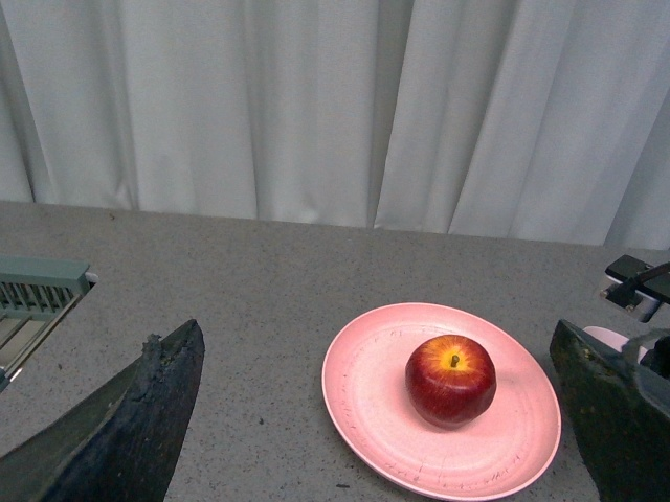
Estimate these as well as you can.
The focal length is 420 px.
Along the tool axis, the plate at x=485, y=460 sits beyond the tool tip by 0.147 m.
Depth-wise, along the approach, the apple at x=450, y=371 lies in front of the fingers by 0.184 m.
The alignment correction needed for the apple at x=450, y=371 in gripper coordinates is 0.091 m to the right and 0.200 m down.
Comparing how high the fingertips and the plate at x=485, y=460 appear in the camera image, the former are higher.
